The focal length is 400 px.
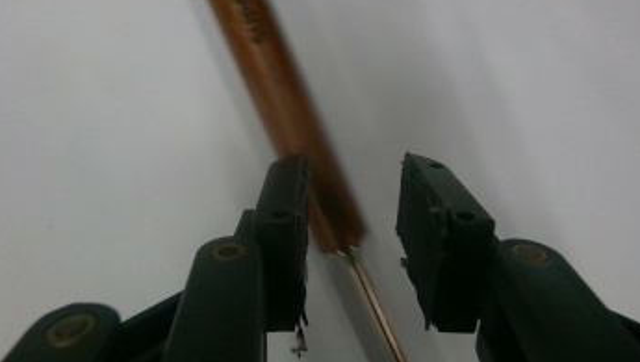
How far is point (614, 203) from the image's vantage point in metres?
0.161

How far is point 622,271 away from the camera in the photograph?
6.37 inches

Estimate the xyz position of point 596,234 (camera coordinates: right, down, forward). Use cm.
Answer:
(10.9, 2.1, 16.0)

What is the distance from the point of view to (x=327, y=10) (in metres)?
0.142

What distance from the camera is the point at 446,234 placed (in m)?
0.073

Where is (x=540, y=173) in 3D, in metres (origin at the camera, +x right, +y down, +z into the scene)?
(0.085, -0.003, 0.156)

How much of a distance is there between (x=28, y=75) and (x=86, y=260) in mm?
62

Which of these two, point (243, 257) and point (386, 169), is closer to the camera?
point (243, 257)

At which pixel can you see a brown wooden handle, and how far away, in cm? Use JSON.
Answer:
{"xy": [266, 51], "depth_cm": 11.1}

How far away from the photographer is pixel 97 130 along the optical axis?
0.420 feet

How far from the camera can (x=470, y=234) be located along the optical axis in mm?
72

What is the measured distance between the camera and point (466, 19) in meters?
0.151

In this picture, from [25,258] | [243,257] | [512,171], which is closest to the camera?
[243,257]

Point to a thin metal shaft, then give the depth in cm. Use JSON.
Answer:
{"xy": [377, 310], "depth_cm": 14.3}

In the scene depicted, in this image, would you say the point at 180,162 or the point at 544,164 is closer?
the point at 180,162

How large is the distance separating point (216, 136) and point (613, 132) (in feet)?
0.507

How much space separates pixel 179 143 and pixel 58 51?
48 millimetres

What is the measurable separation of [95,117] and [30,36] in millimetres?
32

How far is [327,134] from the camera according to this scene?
141 mm
